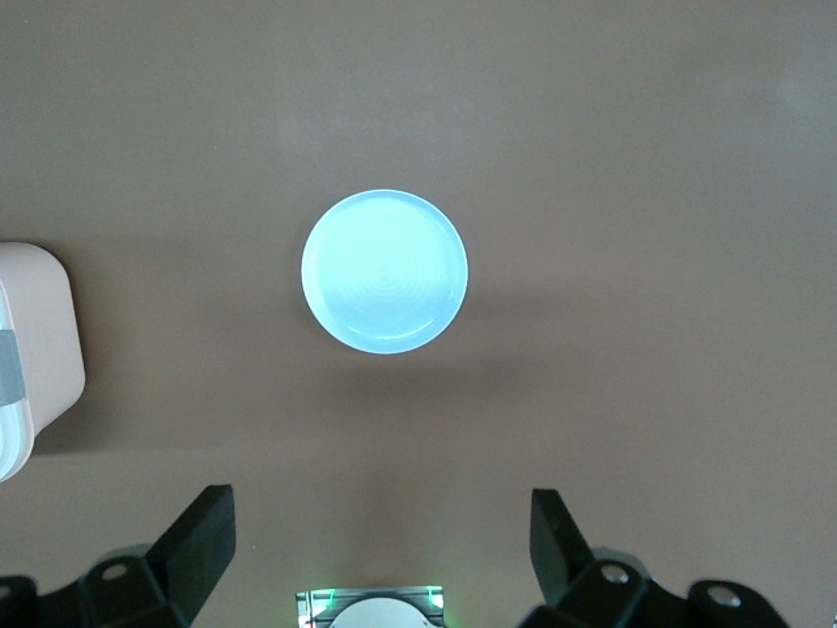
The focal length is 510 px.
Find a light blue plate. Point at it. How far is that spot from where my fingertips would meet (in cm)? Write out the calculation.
Where the fingertips would meet: pixel (388, 500), depth ~ 16.4 cm
Light blue plate: pixel (385, 262), depth ~ 58.0 cm
Ahead = object depth - fingertip depth = 58.0 - 16.4 = 41.6 cm
Right of the fingertips ~ -3.1 cm
Down from the fingertips ~ -12.1 cm
Distance = sqrt(ahead**2 + right**2 + down**2) = sqrt(41.6**2 + (-3.1)**2 + (-12.1)**2) = 43.4 cm
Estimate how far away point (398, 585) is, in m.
0.68
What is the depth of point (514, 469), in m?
0.65
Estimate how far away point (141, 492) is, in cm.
63.4
